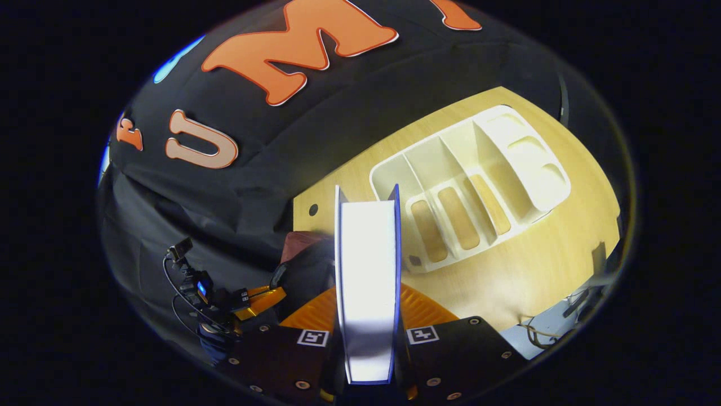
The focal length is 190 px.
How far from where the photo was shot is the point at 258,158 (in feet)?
1.736

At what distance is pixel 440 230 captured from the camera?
0.411m

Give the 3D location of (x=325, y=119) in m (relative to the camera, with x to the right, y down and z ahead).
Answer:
(-0.101, -0.283, 0.450)

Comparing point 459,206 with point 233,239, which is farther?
point 233,239

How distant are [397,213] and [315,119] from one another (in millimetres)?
461

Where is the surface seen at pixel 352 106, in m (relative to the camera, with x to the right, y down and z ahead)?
(-0.024, -0.314, 0.425)

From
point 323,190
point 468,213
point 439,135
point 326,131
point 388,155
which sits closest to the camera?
point 439,135

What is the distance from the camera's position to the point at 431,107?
1.595 feet

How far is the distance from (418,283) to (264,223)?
2.397 ft

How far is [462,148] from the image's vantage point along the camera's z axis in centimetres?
31.9

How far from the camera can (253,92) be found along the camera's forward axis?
285mm

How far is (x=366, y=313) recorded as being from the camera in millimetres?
96

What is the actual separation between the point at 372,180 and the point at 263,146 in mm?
386

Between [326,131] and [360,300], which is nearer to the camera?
[360,300]

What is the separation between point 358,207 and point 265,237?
834mm

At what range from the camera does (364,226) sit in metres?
0.111

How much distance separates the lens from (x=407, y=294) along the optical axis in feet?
0.378

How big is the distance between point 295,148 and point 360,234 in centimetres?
53.1

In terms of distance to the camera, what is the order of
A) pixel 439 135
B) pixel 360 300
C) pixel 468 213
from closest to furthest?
pixel 360 300 < pixel 439 135 < pixel 468 213

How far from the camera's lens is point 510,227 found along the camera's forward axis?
313 millimetres

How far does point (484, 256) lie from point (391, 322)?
36.3cm

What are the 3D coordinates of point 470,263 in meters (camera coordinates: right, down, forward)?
(0.256, 0.146, 0.350)

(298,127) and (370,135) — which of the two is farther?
(370,135)
